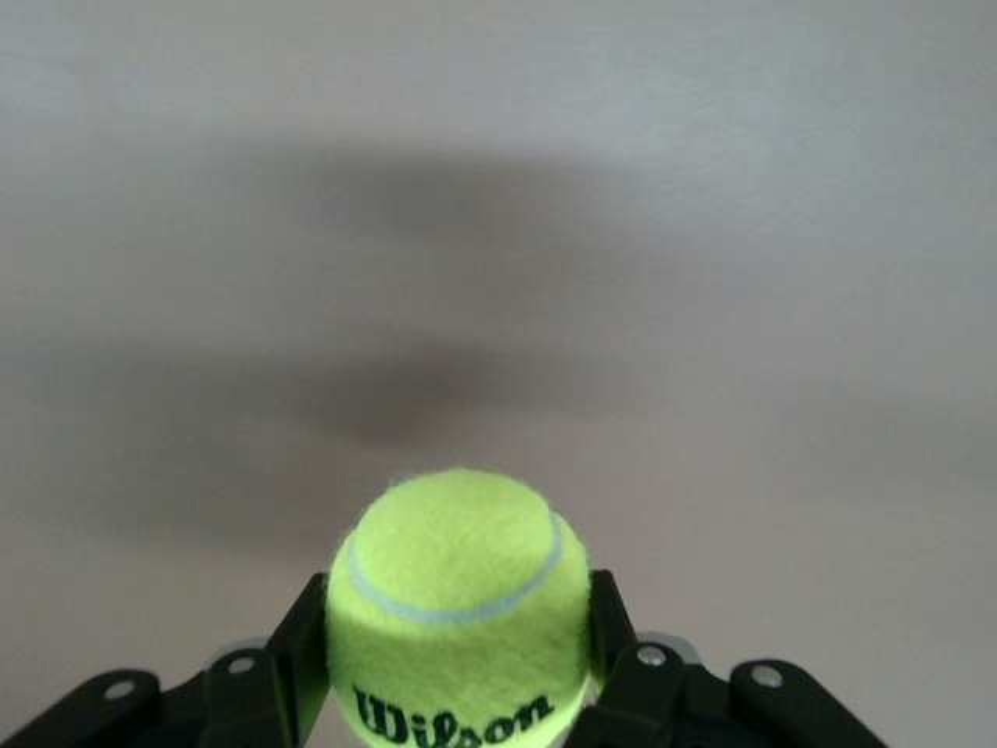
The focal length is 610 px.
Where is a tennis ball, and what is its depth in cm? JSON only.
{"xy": [458, 591], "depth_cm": 12.0}
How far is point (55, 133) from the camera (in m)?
0.303
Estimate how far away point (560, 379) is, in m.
0.324
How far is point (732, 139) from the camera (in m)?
0.278
